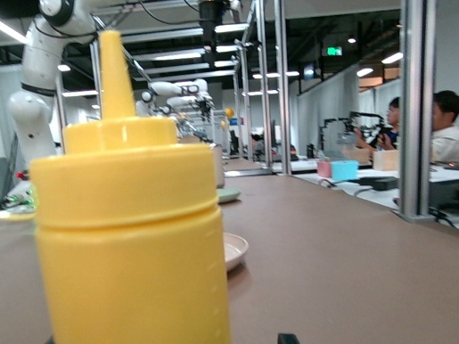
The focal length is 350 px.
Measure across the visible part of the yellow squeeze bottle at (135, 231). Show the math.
True size ≈ 5.7 cm
Endpoints: (38, 241), (221, 224)
Size in the image = √((221 − 38)² + (241 − 224)²) = 184 px
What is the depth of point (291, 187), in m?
1.259
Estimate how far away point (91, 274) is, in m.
0.097
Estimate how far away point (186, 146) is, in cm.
10.1
